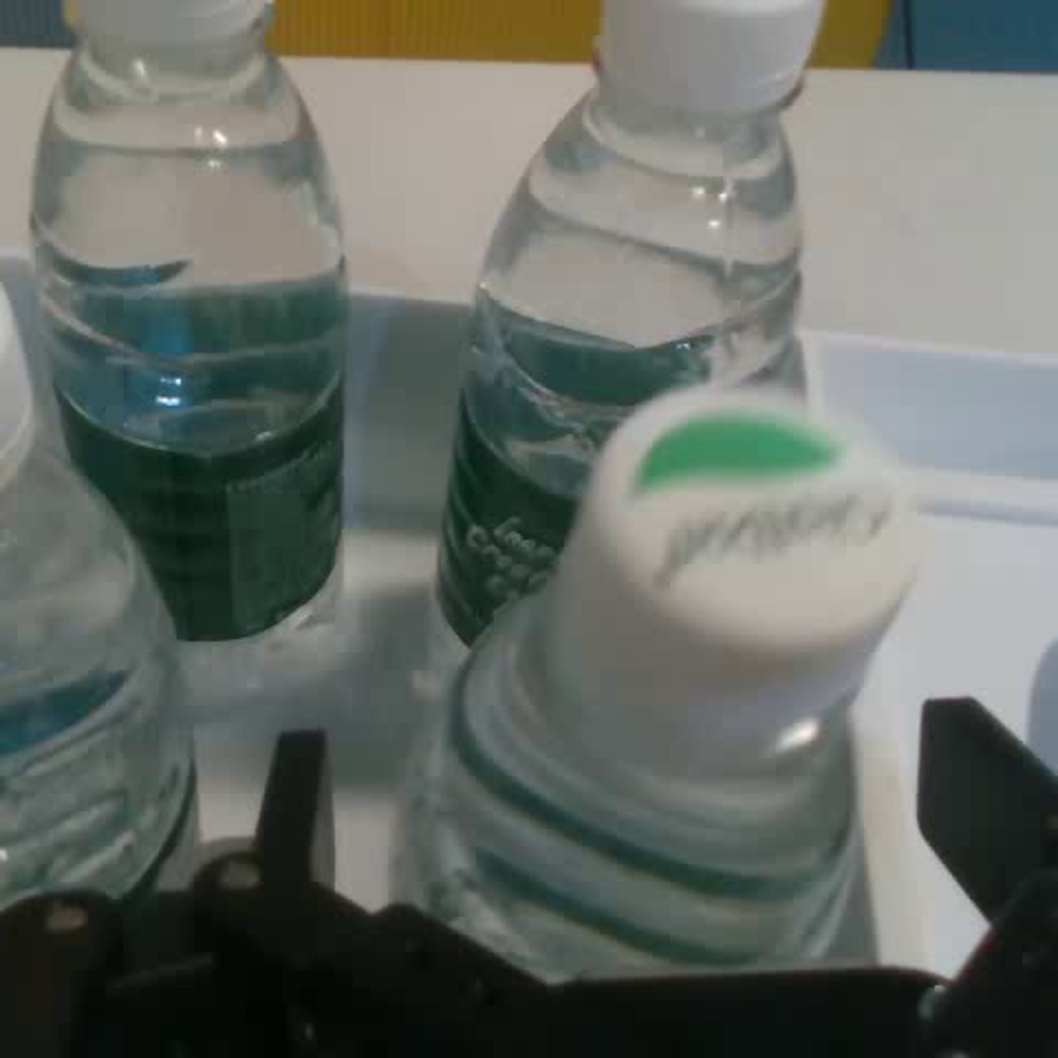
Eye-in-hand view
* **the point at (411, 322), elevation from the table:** 7 centimetres
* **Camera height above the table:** 28 centimetres
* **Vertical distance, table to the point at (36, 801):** 13 centimetres
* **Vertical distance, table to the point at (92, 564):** 15 centimetres
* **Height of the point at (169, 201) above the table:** 14 centimetres
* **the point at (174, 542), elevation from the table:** 7 centimetres
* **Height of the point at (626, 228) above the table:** 15 centimetres
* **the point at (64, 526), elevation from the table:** 16 centimetres
